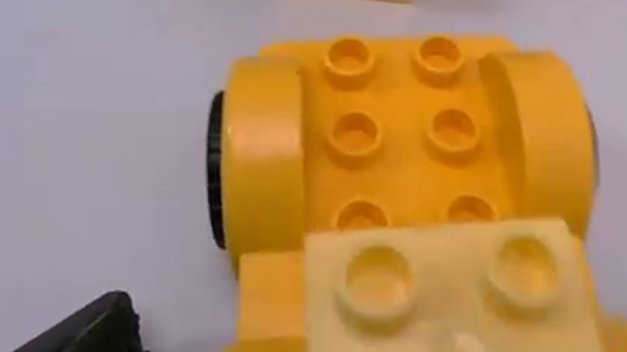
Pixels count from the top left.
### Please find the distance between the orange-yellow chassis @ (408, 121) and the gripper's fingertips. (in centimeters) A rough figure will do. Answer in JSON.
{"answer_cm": 3}

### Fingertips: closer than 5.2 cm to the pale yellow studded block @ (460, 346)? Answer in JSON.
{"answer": true}

